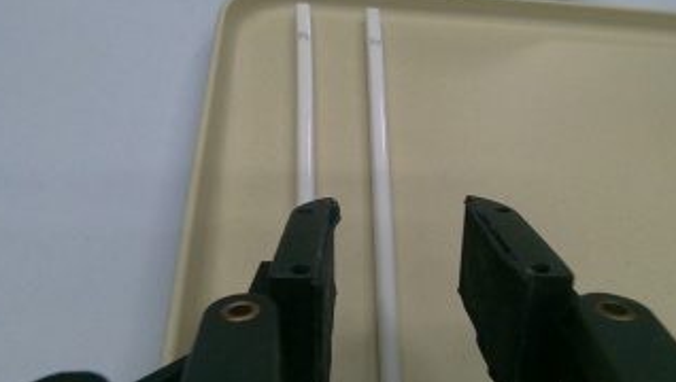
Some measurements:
In this image, the depth of the point at (230, 289) is roughly 13.3 centimetres.
The actual distance between the point at (351, 75) and the point at (230, 289) is close to 11.2 centimetres.
For the point at (32, 302) versus the point at (94, 64), closer to the camera is the point at (32, 302).
Seen from the camera, the point at (313, 122) lies at a depth of 17.9 centimetres.
Along the camera's viewing axis, the point at (351, 75) is 20.3 centimetres out.
The distance from the camera to the point at (196, 37) comes out to 21.3 centimetres.
